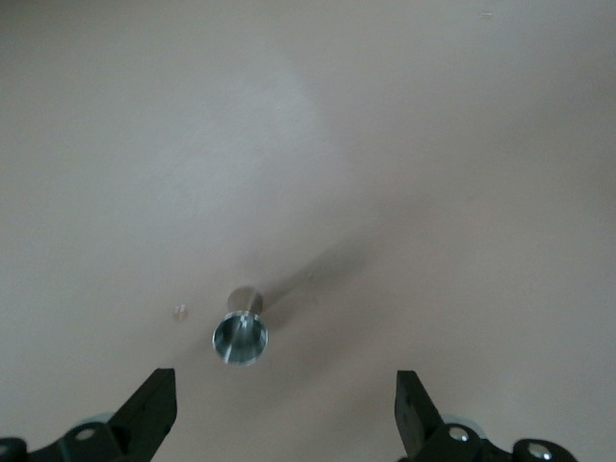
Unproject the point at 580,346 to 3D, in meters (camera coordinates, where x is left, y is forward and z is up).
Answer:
(-0.378, 0.518, -0.156)

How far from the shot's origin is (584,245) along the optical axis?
0.504 metres

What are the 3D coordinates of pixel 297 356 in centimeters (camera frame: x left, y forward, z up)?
(1.7, 45.7, -15.0)

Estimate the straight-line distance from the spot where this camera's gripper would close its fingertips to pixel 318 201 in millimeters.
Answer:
298

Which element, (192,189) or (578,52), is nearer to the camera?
(192,189)

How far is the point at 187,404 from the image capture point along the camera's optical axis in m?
0.442

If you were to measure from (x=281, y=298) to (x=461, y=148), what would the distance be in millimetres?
291

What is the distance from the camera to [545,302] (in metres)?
0.503

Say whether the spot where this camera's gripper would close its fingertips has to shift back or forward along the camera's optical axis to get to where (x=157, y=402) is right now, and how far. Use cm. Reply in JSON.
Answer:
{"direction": "back", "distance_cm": 3.3}

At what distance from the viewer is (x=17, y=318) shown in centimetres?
40.5

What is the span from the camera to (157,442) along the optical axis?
0.130 m

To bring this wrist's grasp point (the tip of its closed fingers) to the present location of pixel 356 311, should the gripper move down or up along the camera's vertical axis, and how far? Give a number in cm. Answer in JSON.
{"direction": "down", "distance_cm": 3.3}

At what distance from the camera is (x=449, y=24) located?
1.469 feet

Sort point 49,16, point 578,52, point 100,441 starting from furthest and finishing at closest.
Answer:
point 578,52
point 49,16
point 100,441

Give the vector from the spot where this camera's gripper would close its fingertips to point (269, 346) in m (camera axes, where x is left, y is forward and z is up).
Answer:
(0.040, 0.287, -0.073)

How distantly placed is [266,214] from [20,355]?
313mm

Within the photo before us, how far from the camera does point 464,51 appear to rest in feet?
1.489

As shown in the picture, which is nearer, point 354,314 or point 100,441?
point 100,441

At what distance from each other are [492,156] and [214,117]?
13.60 inches

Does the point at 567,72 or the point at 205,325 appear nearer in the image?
the point at 205,325

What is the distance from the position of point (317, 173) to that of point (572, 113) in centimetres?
34.8

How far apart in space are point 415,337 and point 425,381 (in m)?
0.063

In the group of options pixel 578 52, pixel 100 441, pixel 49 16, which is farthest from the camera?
pixel 578 52

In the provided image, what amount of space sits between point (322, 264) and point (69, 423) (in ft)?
1.128

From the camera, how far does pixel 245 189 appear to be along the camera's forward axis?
43.0 centimetres

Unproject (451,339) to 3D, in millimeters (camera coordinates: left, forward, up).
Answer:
(-184, 487, -137)

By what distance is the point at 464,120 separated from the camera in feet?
1.516
